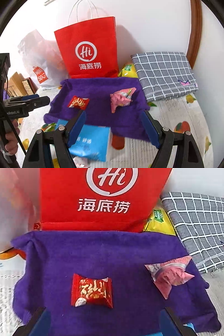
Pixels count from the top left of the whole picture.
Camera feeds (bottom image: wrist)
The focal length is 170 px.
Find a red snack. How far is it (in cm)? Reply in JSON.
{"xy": [91, 291], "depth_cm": 25.7}
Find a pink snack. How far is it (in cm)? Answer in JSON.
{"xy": [168, 273], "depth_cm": 28.5}
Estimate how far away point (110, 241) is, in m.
0.342
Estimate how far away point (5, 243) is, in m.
0.267
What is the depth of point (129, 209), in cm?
31.1
